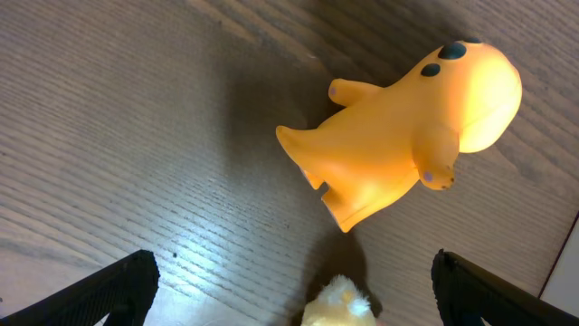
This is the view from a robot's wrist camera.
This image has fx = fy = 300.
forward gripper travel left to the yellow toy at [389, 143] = 71 millimeters
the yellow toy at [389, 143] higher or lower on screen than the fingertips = higher
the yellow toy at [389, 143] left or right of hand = right
